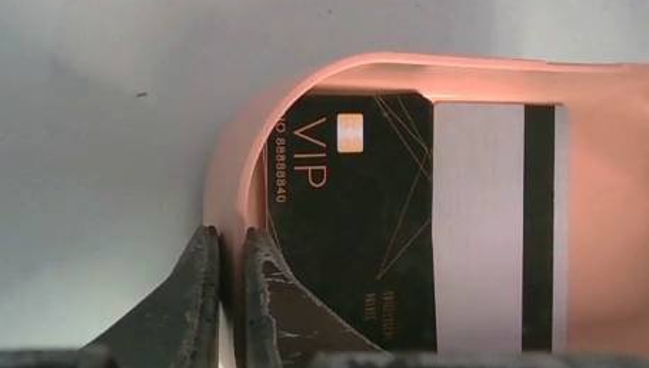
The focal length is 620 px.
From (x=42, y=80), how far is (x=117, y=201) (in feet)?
0.114

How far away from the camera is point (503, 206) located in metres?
0.205

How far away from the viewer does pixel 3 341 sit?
128 mm

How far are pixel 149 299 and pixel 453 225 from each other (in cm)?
12.1

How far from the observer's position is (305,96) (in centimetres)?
17.1

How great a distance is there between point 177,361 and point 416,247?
12.7 cm

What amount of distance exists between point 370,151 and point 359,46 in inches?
2.12

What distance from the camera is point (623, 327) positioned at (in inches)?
9.10

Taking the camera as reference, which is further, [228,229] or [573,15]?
[573,15]

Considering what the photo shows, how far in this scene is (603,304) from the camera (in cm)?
23.1

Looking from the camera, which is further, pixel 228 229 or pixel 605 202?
pixel 605 202

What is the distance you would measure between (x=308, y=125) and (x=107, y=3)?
0.062 metres

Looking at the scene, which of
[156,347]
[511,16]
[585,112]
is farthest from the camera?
[511,16]

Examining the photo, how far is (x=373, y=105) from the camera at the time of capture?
0.591ft

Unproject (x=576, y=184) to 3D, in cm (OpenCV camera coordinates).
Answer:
(8.5, 0.0, 22.4)

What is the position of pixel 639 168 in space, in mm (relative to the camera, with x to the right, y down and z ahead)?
(108, -6, 230)

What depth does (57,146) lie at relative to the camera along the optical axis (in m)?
0.135

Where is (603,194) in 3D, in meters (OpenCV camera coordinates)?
(0.096, 0.003, 0.228)

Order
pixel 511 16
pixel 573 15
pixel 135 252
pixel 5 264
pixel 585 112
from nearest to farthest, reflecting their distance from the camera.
1. pixel 5 264
2. pixel 135 252
3. pixel 585 112
4. pixel 511 16
5. pixel 573 15

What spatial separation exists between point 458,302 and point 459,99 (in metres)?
0.063

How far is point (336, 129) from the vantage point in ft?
0.576

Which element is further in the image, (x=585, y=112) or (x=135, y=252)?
(x=585, y=112)

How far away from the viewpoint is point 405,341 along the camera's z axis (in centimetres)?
19.1
